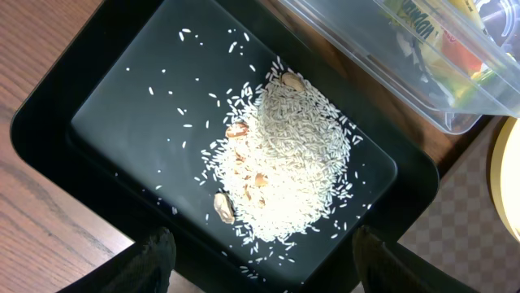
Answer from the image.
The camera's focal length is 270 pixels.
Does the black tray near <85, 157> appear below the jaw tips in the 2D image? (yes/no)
No.
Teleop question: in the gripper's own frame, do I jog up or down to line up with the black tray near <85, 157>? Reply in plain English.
To aim directly at the black tray near <85, 157>, the end effector must shift, in its own frame, down.
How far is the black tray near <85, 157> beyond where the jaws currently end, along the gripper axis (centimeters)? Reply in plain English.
Along the tool axis, the black tray near <85, 157> sits beyond the tool tip by 12.1 centimeters.
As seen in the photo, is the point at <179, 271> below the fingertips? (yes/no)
Yes.
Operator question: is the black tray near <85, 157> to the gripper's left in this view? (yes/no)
yes
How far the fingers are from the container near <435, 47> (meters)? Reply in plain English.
The container near <435, 47> sits 0.167 meters from the gripper's fingertips.
